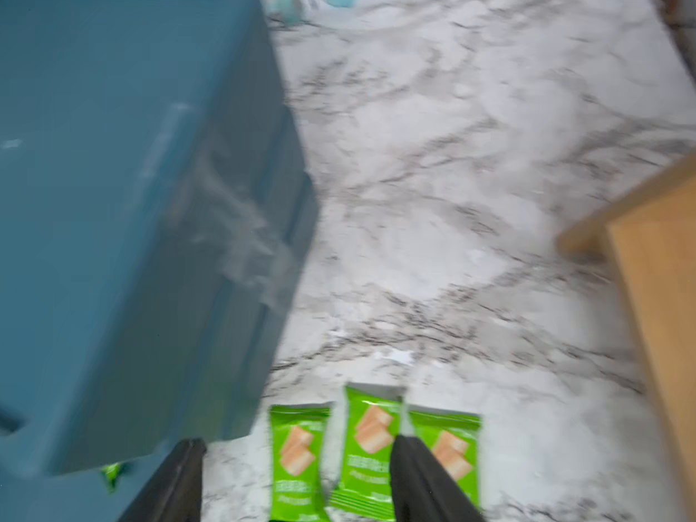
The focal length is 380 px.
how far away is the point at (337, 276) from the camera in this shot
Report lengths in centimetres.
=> 35.4 cm from the camera.
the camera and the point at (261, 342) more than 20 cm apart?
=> yes
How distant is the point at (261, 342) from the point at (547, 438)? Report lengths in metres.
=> Around 0.221 m, point to point.
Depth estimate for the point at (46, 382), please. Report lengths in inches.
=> Estimated at 4.4 in.
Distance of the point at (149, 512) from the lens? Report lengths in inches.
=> That's 2.7 in.
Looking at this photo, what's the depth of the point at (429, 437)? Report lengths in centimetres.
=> I'd estimate 29.7 cm.
